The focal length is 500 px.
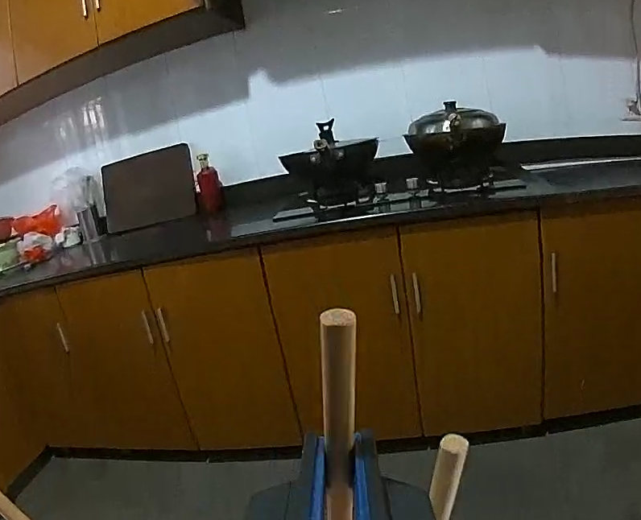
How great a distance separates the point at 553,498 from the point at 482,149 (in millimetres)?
1018

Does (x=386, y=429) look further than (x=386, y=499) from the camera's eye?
Yes

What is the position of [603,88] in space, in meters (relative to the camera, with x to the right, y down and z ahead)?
(1.040, -0.675, 1.572)

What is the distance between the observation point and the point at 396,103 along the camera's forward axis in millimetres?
1733

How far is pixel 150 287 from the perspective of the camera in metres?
1.446

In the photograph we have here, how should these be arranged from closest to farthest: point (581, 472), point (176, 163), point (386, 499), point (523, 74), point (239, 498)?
1. point (386, 499)
2. point (581, 472)
3. point (239, 498)
4. point (523, 74)
5. point (176, 163)

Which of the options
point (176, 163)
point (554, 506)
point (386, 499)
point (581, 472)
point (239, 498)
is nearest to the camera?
point (386, 499)

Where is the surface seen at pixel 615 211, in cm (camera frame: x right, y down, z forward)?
(78.2, -15.2, 115.9)

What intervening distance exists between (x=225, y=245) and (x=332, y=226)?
1.006 feet

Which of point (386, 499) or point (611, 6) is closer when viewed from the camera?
point (386, 499)

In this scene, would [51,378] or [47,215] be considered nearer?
[51,378]

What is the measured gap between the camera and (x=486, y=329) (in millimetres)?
1317

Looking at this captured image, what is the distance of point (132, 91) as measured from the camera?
189.6 cm

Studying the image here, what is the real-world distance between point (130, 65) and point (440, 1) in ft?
4.060

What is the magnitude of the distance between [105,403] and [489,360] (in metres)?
1.310

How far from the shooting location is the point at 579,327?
49.84 inches

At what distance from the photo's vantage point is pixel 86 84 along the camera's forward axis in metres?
1.920

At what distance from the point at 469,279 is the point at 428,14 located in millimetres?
1014

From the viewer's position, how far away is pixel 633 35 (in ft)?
4.889

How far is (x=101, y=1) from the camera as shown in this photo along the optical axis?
4.717 feet

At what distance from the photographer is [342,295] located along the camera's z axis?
1.359 metres

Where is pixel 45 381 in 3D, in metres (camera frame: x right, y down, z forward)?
(-1.050, 0.428, 1.640)

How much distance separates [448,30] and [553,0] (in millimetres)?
434
